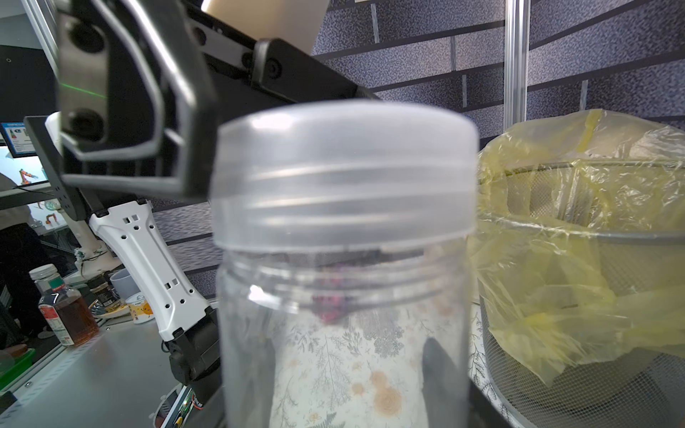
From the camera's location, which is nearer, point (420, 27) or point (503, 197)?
point (503, 197)

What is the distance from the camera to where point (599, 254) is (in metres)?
0.179

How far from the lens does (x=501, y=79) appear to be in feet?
2.028

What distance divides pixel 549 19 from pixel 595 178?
0.416 metres

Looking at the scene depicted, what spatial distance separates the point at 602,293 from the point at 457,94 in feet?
1.848

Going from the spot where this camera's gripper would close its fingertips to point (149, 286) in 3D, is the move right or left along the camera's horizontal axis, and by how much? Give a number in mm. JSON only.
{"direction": "left", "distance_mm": 281}

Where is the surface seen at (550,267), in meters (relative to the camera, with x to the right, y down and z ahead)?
(0.168, 0.039, 0.197)

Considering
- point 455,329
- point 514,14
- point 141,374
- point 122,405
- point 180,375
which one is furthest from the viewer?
point 514,14

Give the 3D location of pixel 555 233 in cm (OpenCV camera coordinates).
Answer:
(17.0, 1.3, 19.4)

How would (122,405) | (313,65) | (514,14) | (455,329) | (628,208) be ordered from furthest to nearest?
1. (514,14)
2. (122,405)
3. (628,208)
4. (313,65)
5. (455,329)

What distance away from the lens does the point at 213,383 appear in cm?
7.4

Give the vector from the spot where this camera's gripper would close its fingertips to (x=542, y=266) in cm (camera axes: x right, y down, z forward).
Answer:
(16.5, -1.1, 10.6)

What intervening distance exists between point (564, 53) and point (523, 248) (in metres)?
0.539

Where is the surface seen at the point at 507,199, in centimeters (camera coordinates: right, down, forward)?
(23.3, -2.2, 34.6)

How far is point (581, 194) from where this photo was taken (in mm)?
334

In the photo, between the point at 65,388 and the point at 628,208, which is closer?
the point at 628,208

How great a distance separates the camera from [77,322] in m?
0.646

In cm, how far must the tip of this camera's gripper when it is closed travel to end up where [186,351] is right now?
36.6

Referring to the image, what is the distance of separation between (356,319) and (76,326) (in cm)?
97.2

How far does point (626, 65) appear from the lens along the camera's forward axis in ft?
1.346

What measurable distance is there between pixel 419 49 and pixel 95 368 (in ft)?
3.384

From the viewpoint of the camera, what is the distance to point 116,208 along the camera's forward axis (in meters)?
0.329

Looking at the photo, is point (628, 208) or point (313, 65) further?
point (628, 208)

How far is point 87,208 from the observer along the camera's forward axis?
1.065ft

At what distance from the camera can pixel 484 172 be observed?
0.342 metres

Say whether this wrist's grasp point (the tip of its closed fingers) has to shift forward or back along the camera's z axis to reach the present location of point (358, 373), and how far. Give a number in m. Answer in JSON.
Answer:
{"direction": "back", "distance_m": 0.045}

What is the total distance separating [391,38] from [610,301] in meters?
0.594
